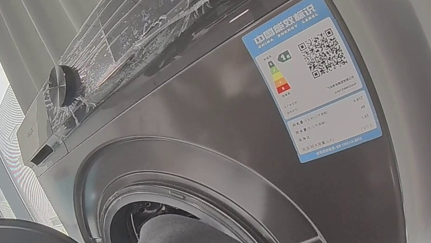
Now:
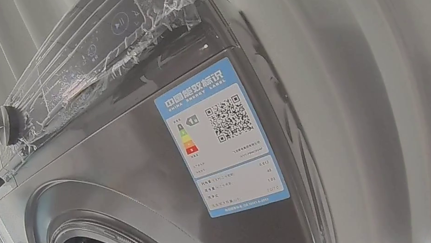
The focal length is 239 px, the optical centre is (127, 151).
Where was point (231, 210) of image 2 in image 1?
[323, 153]
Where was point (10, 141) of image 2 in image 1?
[64, 102]
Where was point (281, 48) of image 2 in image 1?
hidden
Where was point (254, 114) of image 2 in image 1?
[347, 48]
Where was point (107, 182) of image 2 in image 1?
[179, 134]
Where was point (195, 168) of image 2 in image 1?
[286, 108]
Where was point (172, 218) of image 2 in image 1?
[254, 168]
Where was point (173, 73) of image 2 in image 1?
[262, 8]
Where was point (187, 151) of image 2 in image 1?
[278, 90]
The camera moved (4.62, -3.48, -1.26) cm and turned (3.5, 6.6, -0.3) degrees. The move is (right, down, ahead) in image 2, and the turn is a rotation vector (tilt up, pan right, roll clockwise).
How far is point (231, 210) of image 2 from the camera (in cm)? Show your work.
In image 1: (323, 153)
Lens distortion: too large to triangulate
Depth ~ 17.9 cm
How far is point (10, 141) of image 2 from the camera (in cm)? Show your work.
In image 1: (64, 102)
Lens distortion: too large to triangulate
Depth ~ 31.7 cm
